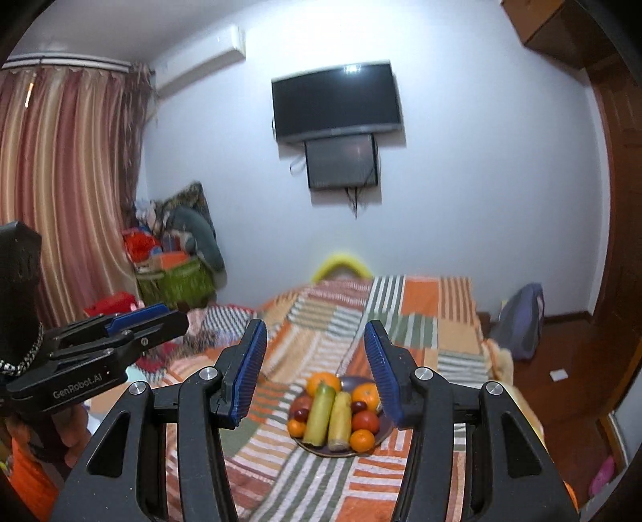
Of the surface at 246,162 and the surface at 236,388, the one farther from the camera is the surface at 246,162.
Relative to the camera, the surface at 296,204 is deeper than the surface at 368,380 by 103cm.
Relative to the camera, the surface at 518,335 sits at a depth of 100cm.
By my estimate, the surface at 410,93 is 108cm from the camera.
The surface at 518,335 lies at a distance from the surface at 410,93 of about 150cm.
Between the surface at 188,442 and the surface at 246,162, the distance is 165cm.
The depth at the surface at 188,442 is 5cm.
